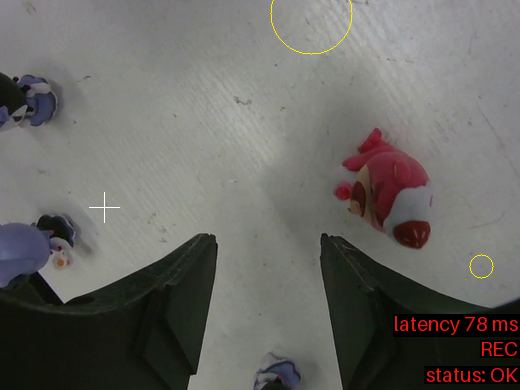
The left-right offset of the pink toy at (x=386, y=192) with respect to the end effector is 2.0 inches right.
